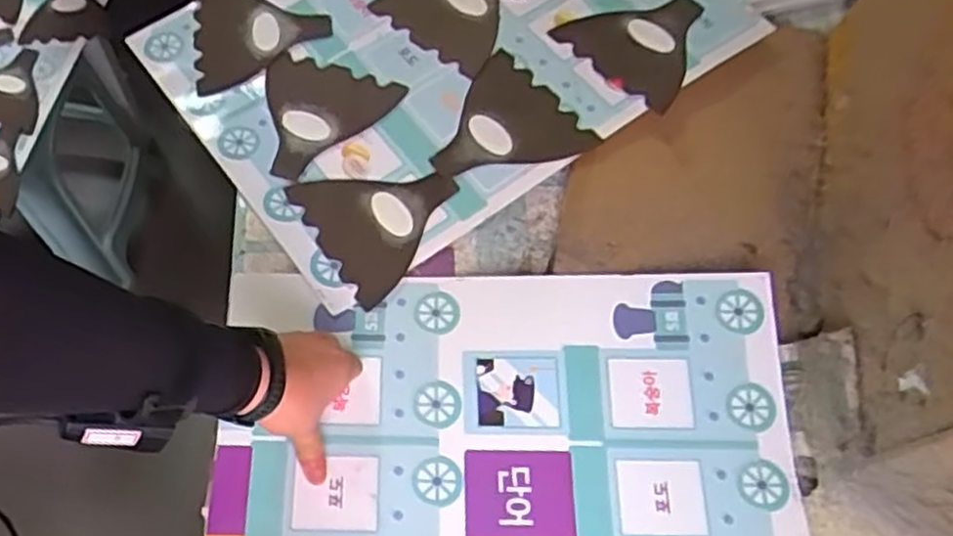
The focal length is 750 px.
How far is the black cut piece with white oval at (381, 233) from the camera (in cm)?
67.3
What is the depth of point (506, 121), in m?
0.698
